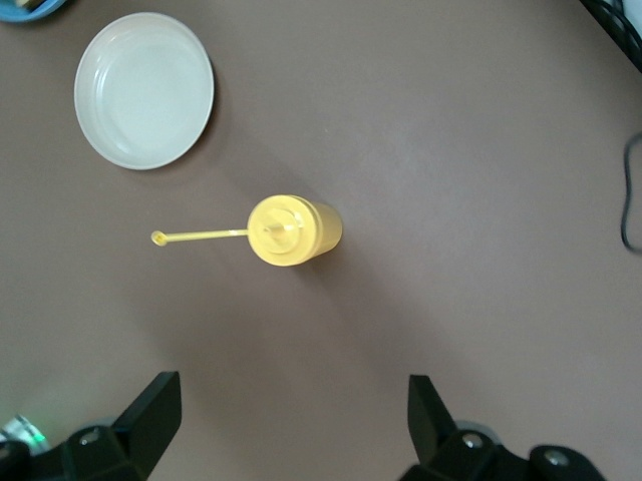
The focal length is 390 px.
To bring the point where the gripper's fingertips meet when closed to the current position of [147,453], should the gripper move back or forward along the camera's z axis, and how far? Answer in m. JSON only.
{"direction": "back", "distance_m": 0.042}

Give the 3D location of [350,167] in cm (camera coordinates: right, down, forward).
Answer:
(3.4, -9.2, 48.2)

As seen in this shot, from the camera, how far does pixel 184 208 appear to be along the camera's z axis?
522mm

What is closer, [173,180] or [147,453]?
[147,453]

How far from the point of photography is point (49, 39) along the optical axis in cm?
54.5

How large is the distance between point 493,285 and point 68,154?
59.8cm

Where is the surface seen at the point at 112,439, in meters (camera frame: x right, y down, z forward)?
(-0.059, 0.056, 0.108)

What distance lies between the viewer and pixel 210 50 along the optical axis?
1.659ft

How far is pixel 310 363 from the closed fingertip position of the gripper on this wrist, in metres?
0.353

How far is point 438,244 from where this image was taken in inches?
18.45

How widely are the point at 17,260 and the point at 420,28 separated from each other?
2.121ft

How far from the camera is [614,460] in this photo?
1.467 feet

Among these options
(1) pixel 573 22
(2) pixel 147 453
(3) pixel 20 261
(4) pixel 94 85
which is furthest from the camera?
(3) pixel 20 261

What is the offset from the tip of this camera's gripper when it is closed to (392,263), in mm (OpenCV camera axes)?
(96, -34, 315)

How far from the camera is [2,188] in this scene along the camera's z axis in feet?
1.869

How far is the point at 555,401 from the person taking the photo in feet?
1.492

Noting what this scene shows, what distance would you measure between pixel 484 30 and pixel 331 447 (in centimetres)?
54.7

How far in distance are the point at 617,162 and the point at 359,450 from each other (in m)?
0.461

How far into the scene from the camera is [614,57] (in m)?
0.427

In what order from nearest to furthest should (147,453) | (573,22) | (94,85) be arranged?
(147,453) < (573,22) < (94,85)

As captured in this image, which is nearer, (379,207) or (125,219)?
(379,207)

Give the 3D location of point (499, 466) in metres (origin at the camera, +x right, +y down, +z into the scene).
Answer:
(0.045, 0.057, 0.098)

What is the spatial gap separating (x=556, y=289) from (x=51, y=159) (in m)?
0.693

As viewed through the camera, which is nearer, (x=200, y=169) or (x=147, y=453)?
(x=147, y=453)

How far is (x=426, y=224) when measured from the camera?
1.542 ft

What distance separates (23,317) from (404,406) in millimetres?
565

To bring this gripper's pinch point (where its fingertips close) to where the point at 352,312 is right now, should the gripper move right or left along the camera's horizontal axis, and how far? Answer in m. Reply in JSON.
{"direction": "right", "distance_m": 0.048}
